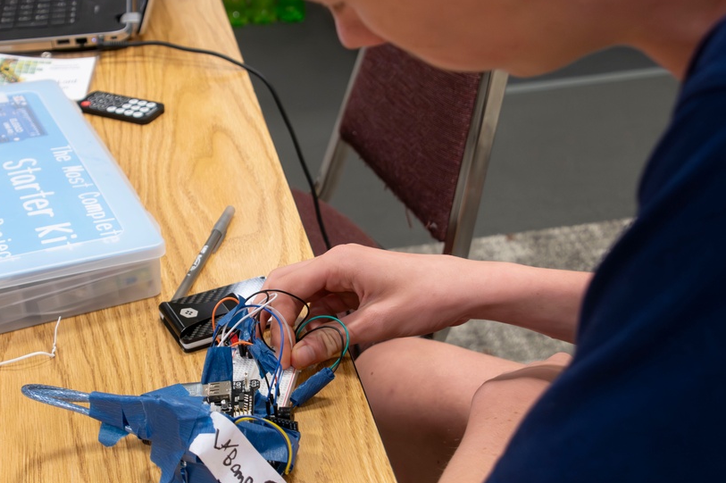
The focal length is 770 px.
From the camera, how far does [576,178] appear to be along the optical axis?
2.33 m

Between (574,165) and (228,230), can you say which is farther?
(574,165)

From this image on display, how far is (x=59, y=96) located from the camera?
895 millimetres

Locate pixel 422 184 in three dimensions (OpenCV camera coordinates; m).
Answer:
(0.09, -0.09, 1.17)

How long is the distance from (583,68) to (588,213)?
2.46 feet

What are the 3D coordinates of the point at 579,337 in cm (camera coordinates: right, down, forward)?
(11, 5, 41)

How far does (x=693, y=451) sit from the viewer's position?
0.38 meters

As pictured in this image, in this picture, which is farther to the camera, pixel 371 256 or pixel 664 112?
pixel 664 112

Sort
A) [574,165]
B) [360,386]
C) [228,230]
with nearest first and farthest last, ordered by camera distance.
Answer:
1. [360,386]
2. [228,230]
3. [574,165]

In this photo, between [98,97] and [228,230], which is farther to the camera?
[98,97]

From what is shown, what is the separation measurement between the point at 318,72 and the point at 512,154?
0.72 m

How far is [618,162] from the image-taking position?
2402 millimetres

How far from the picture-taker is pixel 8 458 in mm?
585

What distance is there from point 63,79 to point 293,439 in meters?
0.67

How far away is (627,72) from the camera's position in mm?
2742

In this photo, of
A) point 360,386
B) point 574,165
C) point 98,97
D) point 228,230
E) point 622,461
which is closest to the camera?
point 622,461

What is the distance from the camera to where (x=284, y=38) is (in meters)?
2.75

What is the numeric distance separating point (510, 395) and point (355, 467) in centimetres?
15

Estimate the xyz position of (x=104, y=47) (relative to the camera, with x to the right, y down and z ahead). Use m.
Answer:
(-0.37, -0.28, 1.10)

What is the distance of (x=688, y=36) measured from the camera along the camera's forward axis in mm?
445

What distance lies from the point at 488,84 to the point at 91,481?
699 mm

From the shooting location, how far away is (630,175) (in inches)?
92.7

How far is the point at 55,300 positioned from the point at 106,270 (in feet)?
0.18
